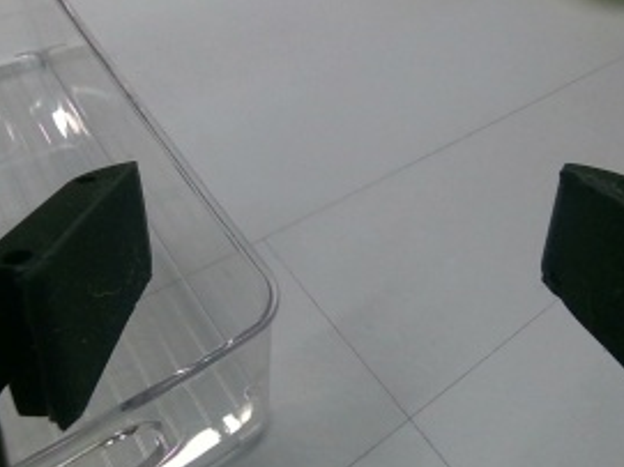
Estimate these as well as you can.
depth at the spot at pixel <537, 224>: 22.7 cm
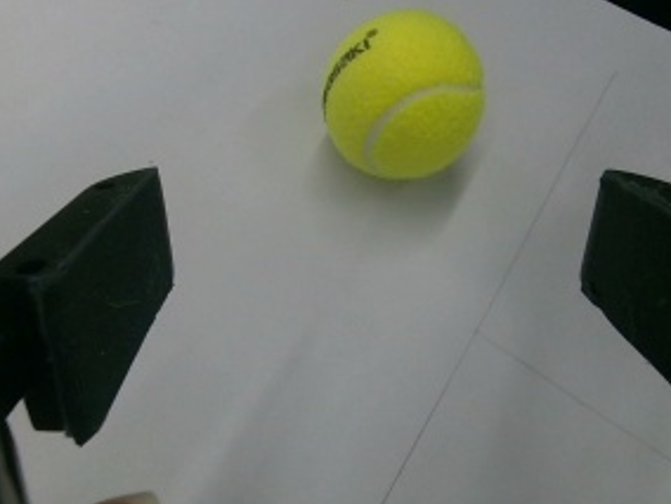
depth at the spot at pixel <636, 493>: 18.5 cm
